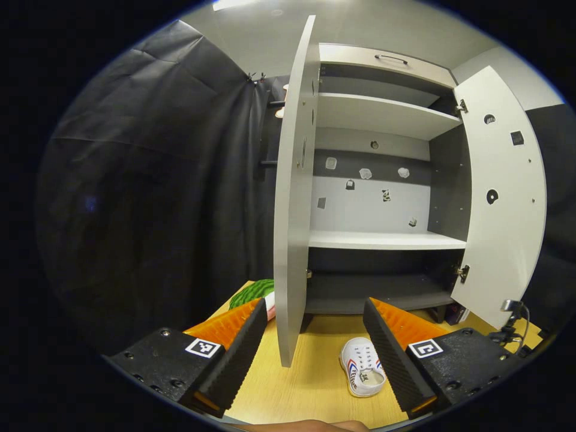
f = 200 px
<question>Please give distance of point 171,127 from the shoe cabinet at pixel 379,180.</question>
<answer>Straight line: 75.8 cm.</answer>
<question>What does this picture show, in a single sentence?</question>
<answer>It's a fisheye view from a gripper facing an open, pale cabinet, with a white shoe on the wooden surface in front of it.</answer>
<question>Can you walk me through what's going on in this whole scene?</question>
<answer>A pale cabinet with dark inner side panels stands with its doors swung open, showing shelves with nothing standing on them and small patches on the back panel. In front of it, a white shoe rests on a yellowish wooden surface between two gripper fingers with orange parts and printed markers. Black sheeting hangs on the left, and something green and leafy-looking peeks out behind the left door.</answer>
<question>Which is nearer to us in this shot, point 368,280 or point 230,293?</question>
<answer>point 368,280</answer>
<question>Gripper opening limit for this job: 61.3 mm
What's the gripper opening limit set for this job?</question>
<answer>The gripper opening limit for this job is 61.3 mm.</answer>
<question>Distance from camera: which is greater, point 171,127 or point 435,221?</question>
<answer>Point 435,221 is the more distant one.</answer>
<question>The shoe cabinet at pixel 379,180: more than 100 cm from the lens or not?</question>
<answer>nope</answer>
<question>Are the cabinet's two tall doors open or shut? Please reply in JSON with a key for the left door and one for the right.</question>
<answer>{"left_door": "open", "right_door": "open"}</answer>
